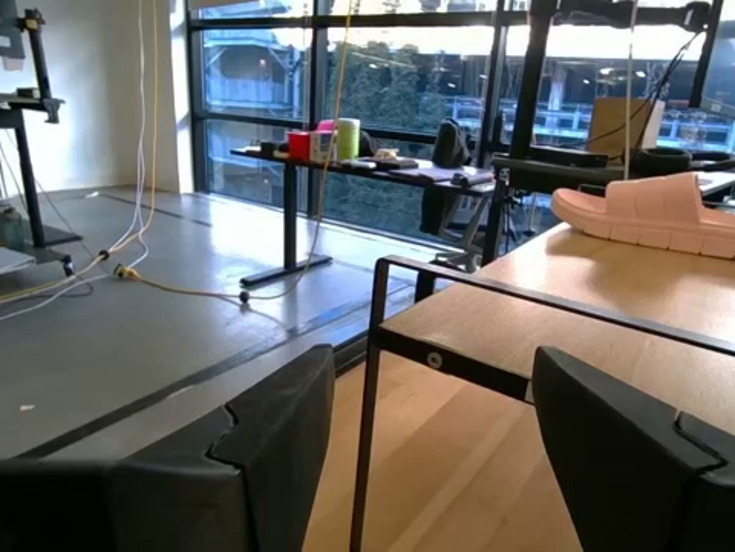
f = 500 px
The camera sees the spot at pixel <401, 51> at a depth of 3.58 metres.
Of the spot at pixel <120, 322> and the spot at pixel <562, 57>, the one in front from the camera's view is the spot at pixel <120, 322>.
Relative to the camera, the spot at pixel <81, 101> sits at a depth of 4.56 metres.
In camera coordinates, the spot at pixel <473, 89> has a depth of 3.37 metres.
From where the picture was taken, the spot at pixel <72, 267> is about 3.06 metres away.
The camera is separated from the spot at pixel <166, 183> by 5.05 metres.
